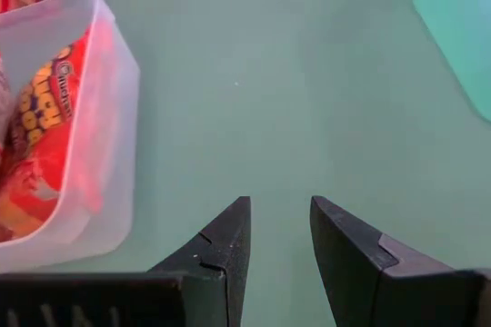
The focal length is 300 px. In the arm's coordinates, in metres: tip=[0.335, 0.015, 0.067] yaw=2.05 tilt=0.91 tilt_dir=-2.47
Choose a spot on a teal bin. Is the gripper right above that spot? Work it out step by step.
Teal bin: pixel (488, 64)
Going straight down, the gripper lands at: (308, 257)
Gap right in the image ≈ 0.106 m
Gap up in the image ≈ 0.087 m
Image right, in the arm's axes = (cos(yaw), sin(yaw)) = (cos(2.05), sin(2.05)) = (-0.461, 0.887)
Image up, in the arm's axes = (-sin(yaw), cos(yaw)) = (-0.887, -0.461)
Move = gap right × image right + gap up × image up = 0.106 × (-0.461, 0.887) + 0.087 × (-0.887, -0.461) = (-0.126, 0.054) m
Target = tip + move = (0.335, 0.015) + (-0.126, 0.054) = (0.209, 0.069) m
Distance to move = √((-0.126)² + 0.054²) = 0.137 m
Lined up (within 0.02 m)? 0.137 ≥ 0.02, so no
